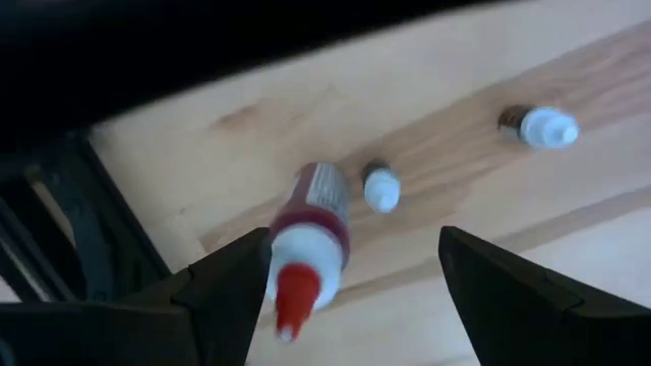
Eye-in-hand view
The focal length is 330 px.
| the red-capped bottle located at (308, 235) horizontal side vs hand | left |
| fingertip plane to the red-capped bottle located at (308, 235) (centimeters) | 1.1 |
